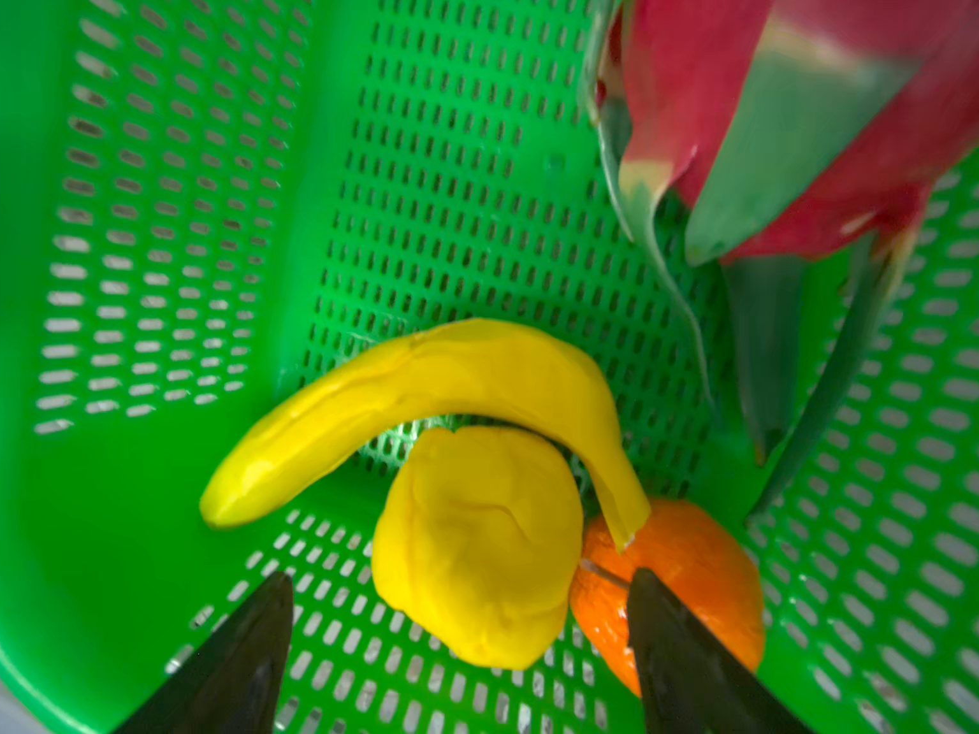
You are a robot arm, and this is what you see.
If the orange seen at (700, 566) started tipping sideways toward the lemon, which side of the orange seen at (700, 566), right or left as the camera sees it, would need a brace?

left

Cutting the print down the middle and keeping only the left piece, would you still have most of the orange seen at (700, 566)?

no

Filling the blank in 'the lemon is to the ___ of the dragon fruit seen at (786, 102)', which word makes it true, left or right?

left

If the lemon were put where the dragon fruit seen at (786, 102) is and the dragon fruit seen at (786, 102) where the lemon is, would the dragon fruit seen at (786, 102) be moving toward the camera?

no

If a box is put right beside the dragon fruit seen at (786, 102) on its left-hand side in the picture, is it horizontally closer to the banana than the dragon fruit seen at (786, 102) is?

yes

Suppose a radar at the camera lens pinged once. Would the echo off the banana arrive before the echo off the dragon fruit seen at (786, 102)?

no

